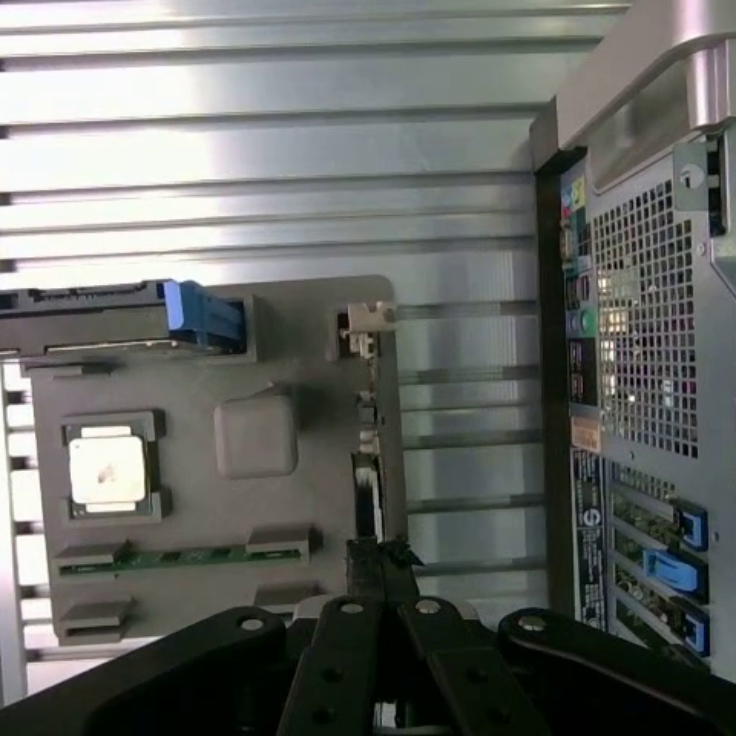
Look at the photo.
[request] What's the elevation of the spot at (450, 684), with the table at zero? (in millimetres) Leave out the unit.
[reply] 289
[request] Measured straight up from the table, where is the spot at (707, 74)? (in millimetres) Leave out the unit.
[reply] 160
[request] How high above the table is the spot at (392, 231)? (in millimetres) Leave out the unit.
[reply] 0
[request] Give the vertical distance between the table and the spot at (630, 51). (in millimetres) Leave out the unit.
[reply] 131
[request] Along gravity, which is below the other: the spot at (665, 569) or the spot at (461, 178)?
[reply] spot at (461, 178)
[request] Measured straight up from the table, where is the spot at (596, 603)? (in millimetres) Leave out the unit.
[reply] 16
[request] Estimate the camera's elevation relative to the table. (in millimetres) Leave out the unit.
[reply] 368
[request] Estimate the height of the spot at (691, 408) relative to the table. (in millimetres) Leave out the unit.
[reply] 138
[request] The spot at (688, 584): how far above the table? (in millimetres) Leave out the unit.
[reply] 139
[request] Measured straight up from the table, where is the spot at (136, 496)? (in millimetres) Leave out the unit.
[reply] 24
